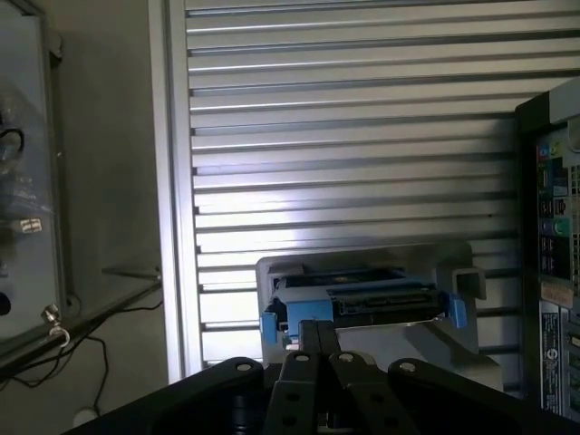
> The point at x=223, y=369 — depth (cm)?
9.9
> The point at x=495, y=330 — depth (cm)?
36.1
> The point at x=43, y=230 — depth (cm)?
105.8
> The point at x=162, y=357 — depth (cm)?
120.4
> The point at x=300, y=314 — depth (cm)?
20.3
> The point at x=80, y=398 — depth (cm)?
122.0
